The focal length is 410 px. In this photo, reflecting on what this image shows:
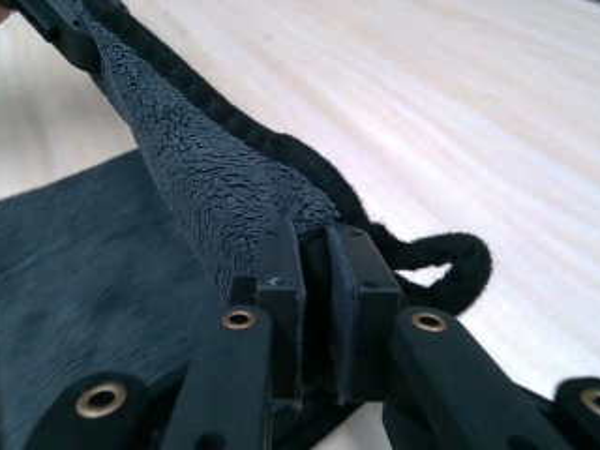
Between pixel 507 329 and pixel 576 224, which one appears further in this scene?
pixel 576 224

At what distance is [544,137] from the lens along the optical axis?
10.14 inches

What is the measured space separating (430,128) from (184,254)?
17.2cm

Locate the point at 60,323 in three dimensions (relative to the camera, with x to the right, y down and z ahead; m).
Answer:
(-0.112, 0.046, 0.182)

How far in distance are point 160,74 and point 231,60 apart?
19.9 centimetres

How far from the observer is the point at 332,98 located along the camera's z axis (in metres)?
0.290

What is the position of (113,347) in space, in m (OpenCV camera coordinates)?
(-0.083, 0.054, 0.174)

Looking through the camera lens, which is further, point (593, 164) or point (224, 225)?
point (593, 164)

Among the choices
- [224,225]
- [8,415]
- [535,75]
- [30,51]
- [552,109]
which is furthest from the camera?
[30,51]

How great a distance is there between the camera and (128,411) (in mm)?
50

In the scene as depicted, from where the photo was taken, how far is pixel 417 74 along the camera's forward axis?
0.307m

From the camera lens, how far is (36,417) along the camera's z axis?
0.156m

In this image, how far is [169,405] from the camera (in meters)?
0.057

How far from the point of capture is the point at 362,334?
2.86 inches

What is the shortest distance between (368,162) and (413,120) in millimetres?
50

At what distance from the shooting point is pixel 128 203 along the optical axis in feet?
0.749

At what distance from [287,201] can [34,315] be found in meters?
0.157
